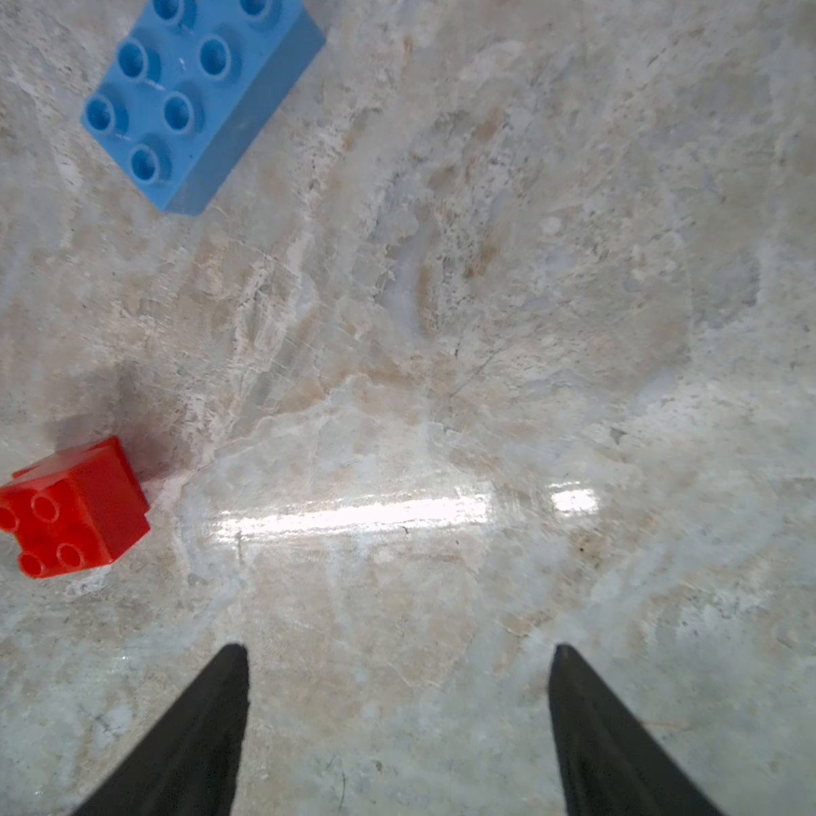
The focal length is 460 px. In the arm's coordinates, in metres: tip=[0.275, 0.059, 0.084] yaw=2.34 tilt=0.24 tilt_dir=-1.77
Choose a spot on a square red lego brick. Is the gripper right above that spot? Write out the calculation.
Square red lego brick: at (69, 505)
Spot straight below the gripper: (438, 502)
Error right in the picture ≈ -0.113 m
Error up in the picture ≈ 0.009 m
Picture right, in the arm's axes = (cos(yaw), sin(yaw)) = (cos(2.34), sin(2.34)) = (-0.696, 0.718)
Picture up, in the arm's axes = (-sin(yaw), cos(yaw)) = (-0.718, -0.696)
Move = error right × picture right + error up × picture up = -0.113 × (-0.696, 0.718) + 0.009 × (-0.718, -0.696) = (0.072, -0.087) m
New position = tip + move = (0.275, 0.059) + (0.072, -0.087) = (0.347, -0.028) m
Length of the move = √(0.072² + (-0.087)²) = 0.113 m
Lined up (within 0.02 m)? 0.113 ≥ 0.02, so no
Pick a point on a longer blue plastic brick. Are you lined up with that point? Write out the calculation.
Longer blue plastic brick: at (210, 63)
Spot straight below the gripper: (438, 502)
Error right in the picture ≈ -0.060 m
Error up in the picture ≈ 0.122 m
Picture right, in the arm's axes = (cos(yaw), sin(yaw)) = (cos(2.34), sin(2.34)) = (-0.696, 0.718)
Picture up, in the arm's axes = (-sin(yaw), cos(yaw)) = (-0.718, -0.696)
Move = error right × picture right + error up × picture up = -0.060 × (-0.696, 0.718) + 0.122 × (-0.718, -0.696) = (-0.046, -0.128) m
New position = tip + move = (0.275, 0.059) + (-0.046, -0.128) = (0.229, -0.069) m
Length of the move = √((-0.046)² + (-0.128)²) = 0.136 m
Lined up (within 0.02 m)? 0.136 ≥ 0.02, so no
